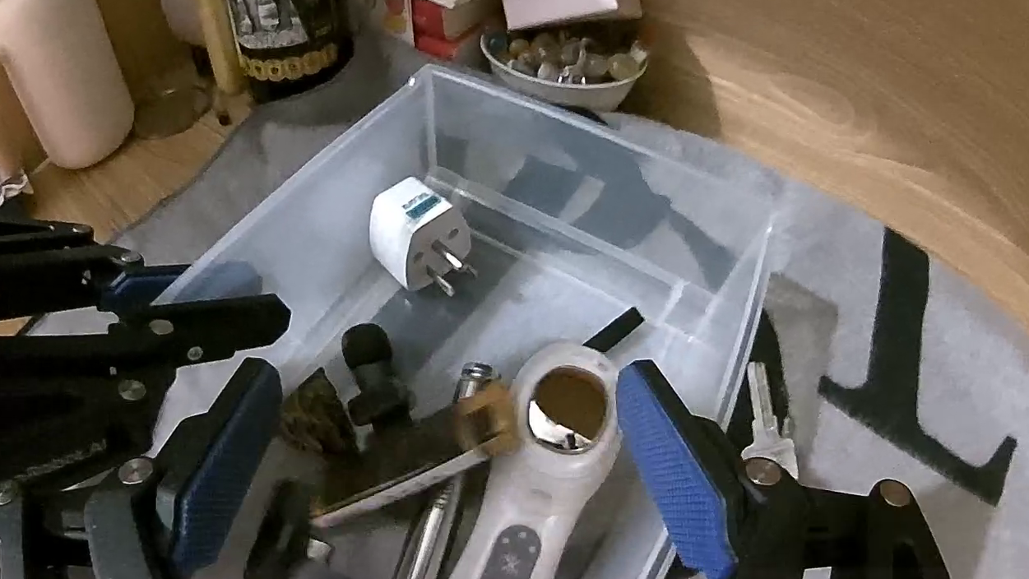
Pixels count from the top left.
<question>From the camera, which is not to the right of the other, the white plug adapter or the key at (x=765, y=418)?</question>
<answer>the white plug adapter</answer>
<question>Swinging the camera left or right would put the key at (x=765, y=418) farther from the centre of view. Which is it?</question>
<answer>left</answer>
